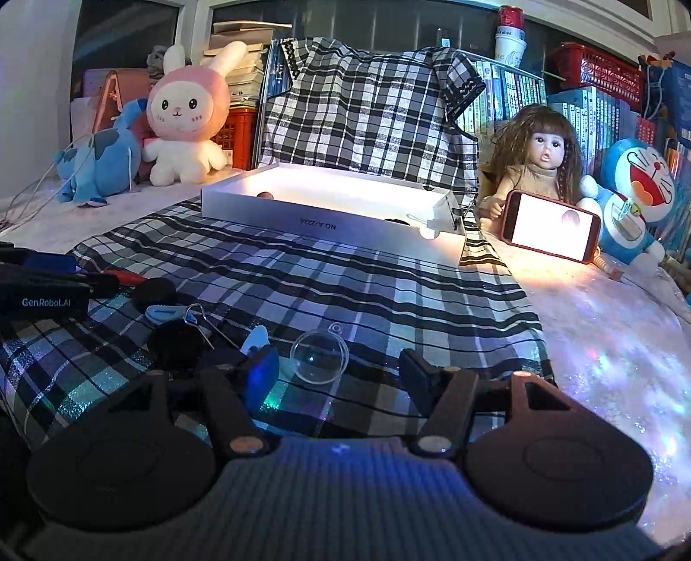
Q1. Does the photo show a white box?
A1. Yes

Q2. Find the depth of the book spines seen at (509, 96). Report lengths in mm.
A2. 515 mm from the camera.

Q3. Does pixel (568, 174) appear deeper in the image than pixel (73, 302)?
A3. Yes

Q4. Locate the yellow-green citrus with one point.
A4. The camera can't see the yellow-green citrus from here.

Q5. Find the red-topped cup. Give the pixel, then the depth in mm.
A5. (511, 40), 500 mm

